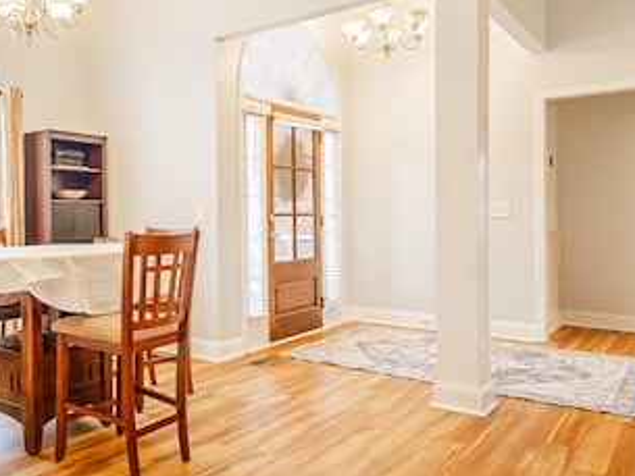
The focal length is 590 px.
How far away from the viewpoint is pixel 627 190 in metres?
6.07

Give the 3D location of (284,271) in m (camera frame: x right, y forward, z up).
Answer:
(-0.32, 5.21, -0.28)

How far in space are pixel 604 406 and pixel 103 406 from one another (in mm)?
2760

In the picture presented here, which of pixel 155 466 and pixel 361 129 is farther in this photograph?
pixel 361 129

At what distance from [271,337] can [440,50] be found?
2.67 meters

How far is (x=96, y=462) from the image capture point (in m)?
2.52

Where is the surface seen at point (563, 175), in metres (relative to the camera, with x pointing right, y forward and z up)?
(2.26, 6.28, 0.62)

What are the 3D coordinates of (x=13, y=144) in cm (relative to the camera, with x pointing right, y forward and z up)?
(-239, 426, 74)

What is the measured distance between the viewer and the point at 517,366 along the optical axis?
15.0 feet

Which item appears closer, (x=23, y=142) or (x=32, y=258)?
(x=32, y=258)

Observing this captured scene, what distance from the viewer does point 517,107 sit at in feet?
17.8

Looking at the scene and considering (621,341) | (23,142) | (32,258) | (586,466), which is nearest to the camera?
(32,258)

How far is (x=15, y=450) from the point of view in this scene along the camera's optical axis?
2584 millimetres

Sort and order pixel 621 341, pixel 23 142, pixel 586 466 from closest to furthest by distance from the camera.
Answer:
pixel 586 466, pixel 23 142, pixel 621 341

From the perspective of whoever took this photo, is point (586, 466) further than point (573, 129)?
No

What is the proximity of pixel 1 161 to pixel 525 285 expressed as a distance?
4.41 m

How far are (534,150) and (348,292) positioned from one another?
2.18 m

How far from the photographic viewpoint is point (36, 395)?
2.56m

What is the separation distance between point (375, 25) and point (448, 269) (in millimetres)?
2409

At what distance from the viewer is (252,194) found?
16.1ft

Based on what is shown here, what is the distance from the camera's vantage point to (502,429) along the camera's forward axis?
3311 mm

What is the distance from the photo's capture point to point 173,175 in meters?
4.65

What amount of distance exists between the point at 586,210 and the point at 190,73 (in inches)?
156
